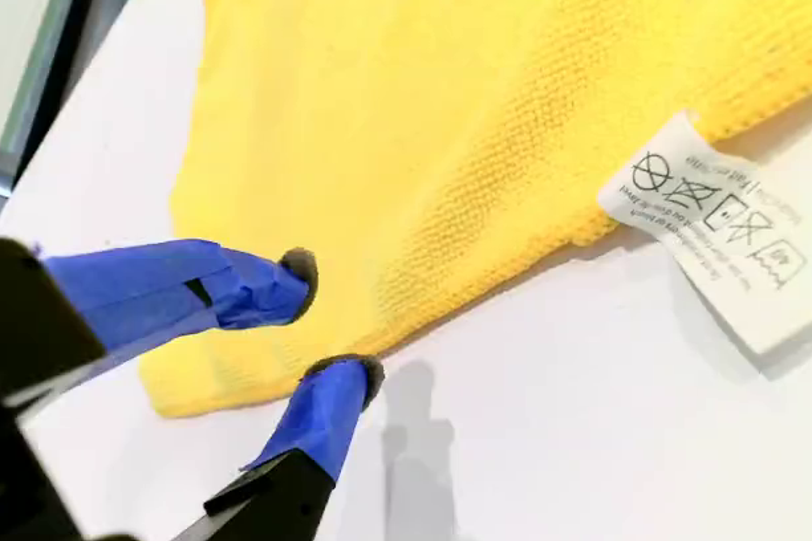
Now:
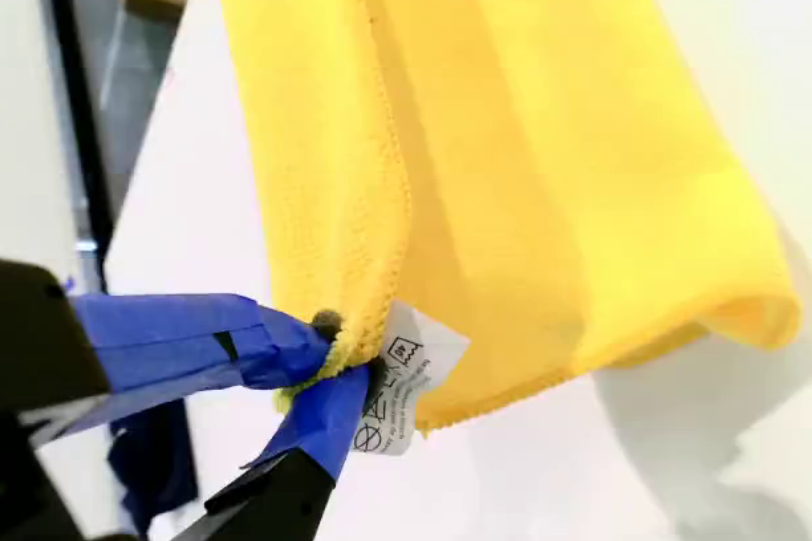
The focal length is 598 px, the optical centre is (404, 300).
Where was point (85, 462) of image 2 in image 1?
out of view
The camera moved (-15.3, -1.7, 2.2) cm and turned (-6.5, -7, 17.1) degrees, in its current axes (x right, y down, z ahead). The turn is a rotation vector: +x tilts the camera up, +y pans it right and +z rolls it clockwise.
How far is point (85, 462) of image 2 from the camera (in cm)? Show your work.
Same point in image 1: out of view, so can't triangulate
Depth ~ 73.7 cm
